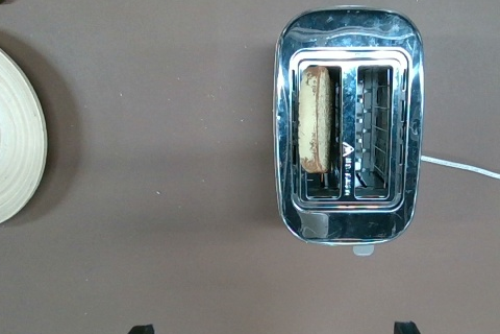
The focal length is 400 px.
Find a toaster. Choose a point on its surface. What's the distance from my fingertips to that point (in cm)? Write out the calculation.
Where the fingertips would meet: at (275, 330), depth ≈ 16.4 cm
Toaster: at (349, 61), depth ≈ 40.4 cm
Forward = object depth - fingertip depth = 40.4 - 16.4 = 24.0 cm
Right of the fingertips ≈ 5.8 cm
Down from the fingertips ≈ -18.2 cm
Straight-line distance = sqrt(forward^2 + right^2 + down^2) = sqrt(24.0^2 + 5.8^2 + (-18.2)^2) = 30.7 cm
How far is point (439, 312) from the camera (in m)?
0.656
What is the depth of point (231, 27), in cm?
57.1
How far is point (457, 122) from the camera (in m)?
0.593
